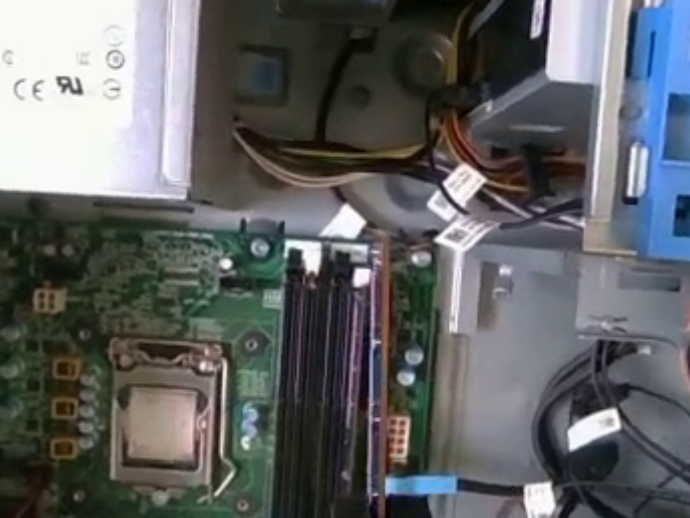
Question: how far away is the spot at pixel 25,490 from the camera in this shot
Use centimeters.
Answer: 35

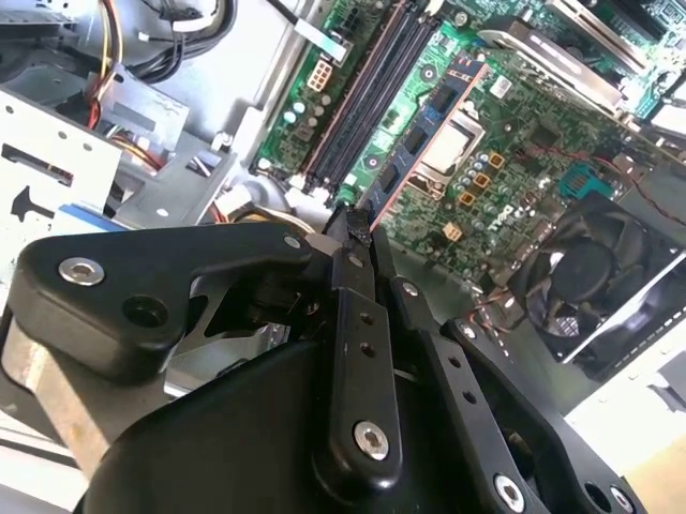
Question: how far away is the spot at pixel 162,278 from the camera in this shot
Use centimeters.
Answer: 8

